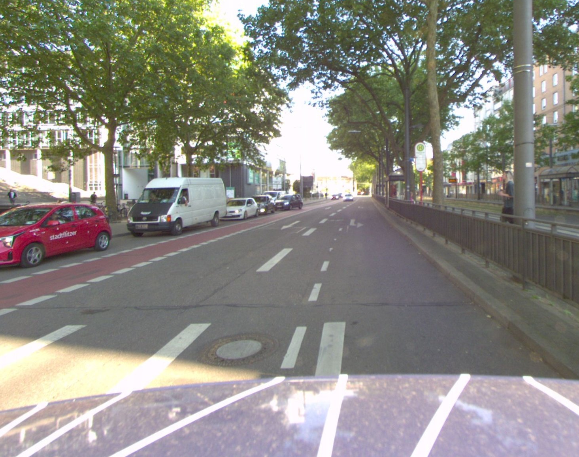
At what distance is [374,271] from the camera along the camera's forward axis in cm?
748

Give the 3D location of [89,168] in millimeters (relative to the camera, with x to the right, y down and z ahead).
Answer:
(-33676, -10623, 67238)

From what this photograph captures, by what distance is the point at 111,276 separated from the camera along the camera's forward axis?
8695 millimetres

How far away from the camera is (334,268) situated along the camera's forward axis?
7987 millimetres

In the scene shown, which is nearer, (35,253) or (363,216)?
(35,253)

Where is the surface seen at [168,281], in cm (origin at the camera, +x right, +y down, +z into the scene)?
(-235, 103, 780)

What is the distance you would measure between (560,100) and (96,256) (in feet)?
192

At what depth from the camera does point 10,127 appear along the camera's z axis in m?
24.5

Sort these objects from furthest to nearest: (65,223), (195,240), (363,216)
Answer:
(363,216)
(195,240)
(65,223)

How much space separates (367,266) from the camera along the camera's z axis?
26.4ft

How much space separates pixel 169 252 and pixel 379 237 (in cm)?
693

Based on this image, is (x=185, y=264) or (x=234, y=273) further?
(x=185, y=264)

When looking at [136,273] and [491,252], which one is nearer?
[491,252]

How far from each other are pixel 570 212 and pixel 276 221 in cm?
1883

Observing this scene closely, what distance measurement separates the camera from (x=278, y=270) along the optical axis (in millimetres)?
8096

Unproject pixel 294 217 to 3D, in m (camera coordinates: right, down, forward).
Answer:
(0.50, -0.84, 25.71)

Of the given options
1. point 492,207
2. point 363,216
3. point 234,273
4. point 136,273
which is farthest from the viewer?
point 492,207

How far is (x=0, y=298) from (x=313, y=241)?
7999 mm

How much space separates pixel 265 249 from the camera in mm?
11304

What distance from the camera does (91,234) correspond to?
11399mm

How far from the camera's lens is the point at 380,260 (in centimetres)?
855

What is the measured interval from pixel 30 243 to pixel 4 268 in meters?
0.74

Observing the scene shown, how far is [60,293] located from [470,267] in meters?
7.71
